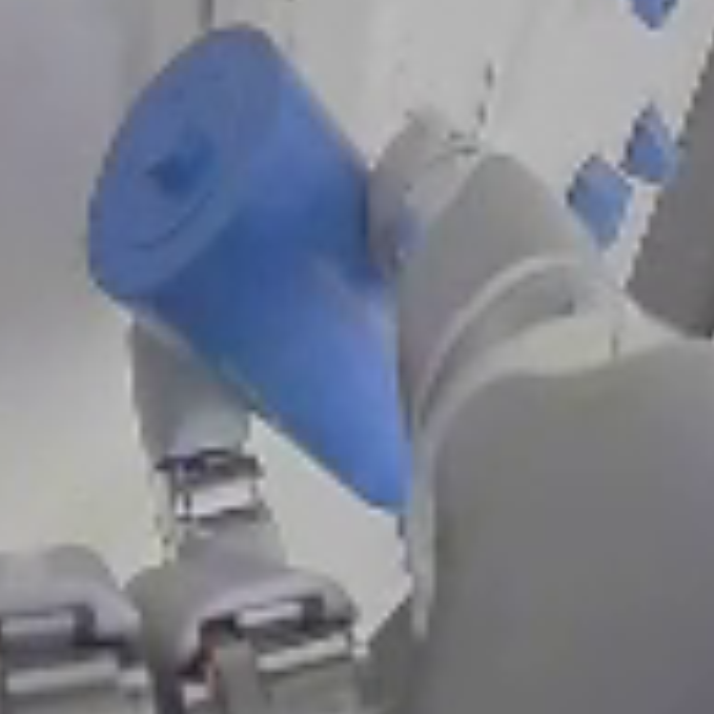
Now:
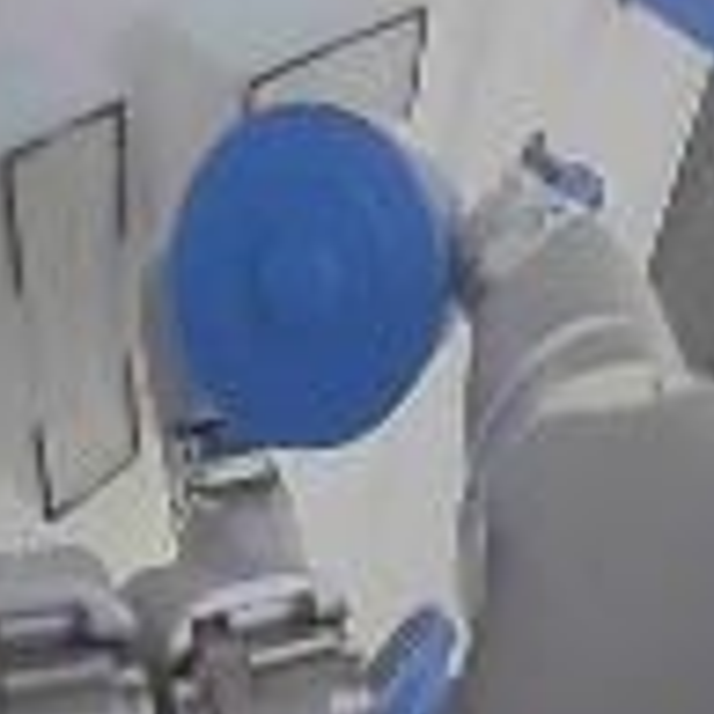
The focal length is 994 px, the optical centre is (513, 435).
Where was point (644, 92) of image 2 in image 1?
out of view
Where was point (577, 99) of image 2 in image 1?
out of view
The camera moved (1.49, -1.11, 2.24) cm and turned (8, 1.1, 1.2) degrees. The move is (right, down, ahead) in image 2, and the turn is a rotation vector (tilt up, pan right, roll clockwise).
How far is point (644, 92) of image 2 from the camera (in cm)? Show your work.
Match in image 1: out of view, so can't triangulate
Depth ≈ 28.8 cm
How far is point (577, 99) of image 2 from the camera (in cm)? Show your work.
Match in image 1: out of view, so can't triangulate
Depth ≈ 25.0 cm
